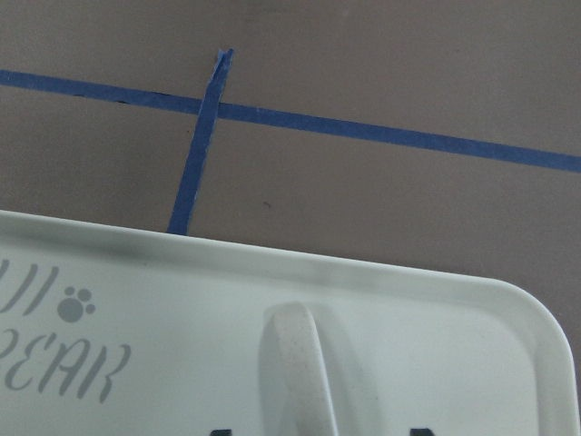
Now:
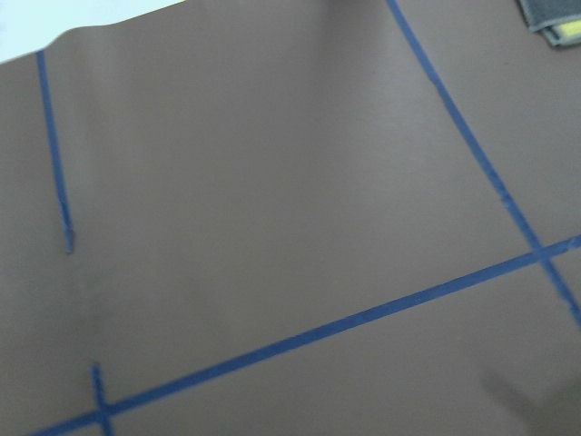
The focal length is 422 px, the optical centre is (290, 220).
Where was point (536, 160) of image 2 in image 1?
out of view
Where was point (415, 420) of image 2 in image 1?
out of view
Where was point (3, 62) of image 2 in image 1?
out of view
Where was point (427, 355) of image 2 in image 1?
out of view
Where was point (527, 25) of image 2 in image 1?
out of view
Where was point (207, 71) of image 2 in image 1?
out of view
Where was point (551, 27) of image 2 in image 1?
out of view
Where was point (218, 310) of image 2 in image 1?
[495, 140]
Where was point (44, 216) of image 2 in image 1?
out of view
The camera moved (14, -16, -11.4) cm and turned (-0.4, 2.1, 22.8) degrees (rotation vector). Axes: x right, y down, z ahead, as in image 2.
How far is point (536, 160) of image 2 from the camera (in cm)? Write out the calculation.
Same point in image 1: out of view, so can't triangulate
Estimated depth ≈ 37.7 cm
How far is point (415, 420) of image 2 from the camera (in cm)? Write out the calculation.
Same point in image 1: out of view, so can't triangulate
Estimated depth ≈ 31.6 cm
